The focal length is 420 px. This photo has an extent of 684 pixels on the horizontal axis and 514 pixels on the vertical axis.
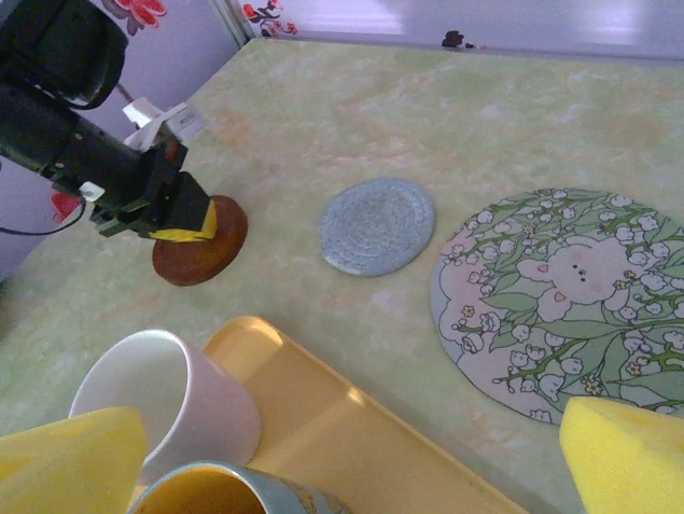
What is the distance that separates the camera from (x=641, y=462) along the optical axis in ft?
0.23

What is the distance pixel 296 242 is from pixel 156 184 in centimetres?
13.0

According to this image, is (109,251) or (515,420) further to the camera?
(109,251)

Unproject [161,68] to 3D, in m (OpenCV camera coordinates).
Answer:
(-0.289, -0.302, 0.668)

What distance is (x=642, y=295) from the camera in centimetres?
26.4

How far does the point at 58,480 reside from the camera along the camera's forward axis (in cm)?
6.8

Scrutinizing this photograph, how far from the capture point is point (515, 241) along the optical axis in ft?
1.04

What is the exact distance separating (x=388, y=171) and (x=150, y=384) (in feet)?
0.90

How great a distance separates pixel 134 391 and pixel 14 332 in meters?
0.32

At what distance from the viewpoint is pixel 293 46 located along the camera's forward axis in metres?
0.62

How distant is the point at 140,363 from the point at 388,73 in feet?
1.36

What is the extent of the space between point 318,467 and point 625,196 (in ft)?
0.96

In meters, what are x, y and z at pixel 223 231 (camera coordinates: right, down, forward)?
(-0.117, -0.025, 0.415)

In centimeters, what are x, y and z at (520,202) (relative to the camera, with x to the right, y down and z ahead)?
(14.3, -4.4, 33.4)

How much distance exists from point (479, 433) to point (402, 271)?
0.13 metres

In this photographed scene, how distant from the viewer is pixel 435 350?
293mm

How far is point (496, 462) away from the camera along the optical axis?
0.24 meters

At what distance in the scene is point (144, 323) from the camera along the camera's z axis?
1.335 ft

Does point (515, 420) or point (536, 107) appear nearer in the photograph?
point (515, 420)

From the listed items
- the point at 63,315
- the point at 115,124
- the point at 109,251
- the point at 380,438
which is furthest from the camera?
the point at 115,124

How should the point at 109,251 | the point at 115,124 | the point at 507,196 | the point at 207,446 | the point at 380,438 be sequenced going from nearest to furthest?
the point at 207,446, the point at 380,438, the point at 507,196, the point at 109,251, the point at 115,124

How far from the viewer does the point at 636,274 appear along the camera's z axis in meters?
0.27
